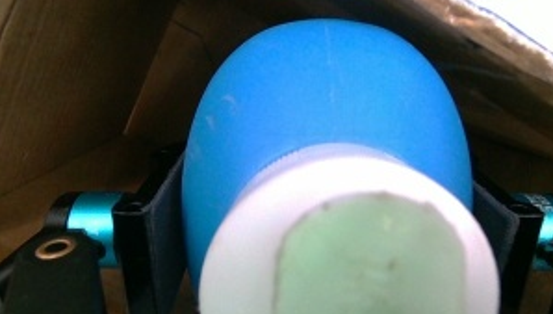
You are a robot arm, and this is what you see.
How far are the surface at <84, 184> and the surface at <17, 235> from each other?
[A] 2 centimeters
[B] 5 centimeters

[B] 5 centimeters

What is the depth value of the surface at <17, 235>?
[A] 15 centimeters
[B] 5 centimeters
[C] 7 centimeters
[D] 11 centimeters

[D] 11 centimeters

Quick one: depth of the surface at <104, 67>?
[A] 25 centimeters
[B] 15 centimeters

[B] 15 centimeters

